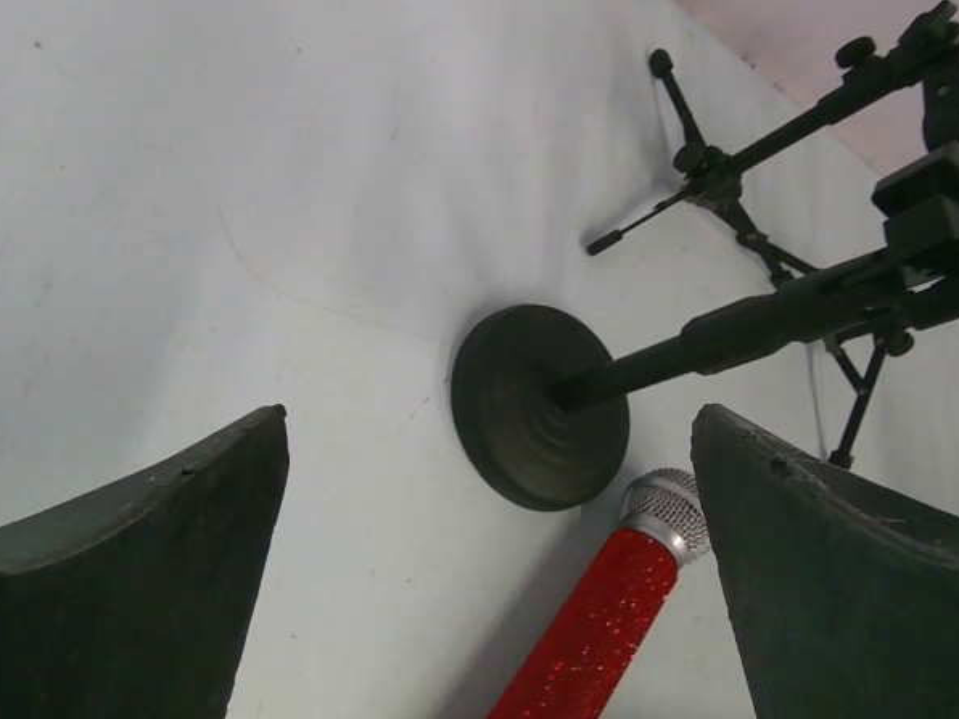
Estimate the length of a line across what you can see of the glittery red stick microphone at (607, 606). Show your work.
Physical size ≈ 3.7 cm
Endpoints: (576, 587), (646, 630)
Size in pixels = √((646 − 576)² + (630 − 587)²) = 82 px
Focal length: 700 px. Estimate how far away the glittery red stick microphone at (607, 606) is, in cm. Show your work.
Distance from the camera = focal length × physical size / size in pixels = 700 × 3.7 / 82 = 31.6 cm
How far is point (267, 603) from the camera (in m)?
0.265
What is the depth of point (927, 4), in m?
0.598
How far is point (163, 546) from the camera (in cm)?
9.4
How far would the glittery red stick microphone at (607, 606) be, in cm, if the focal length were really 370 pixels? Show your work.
Distance from the camera = focal length × physical size / size in pixels = 370 × 3.7 / 82 = 16.7 cm
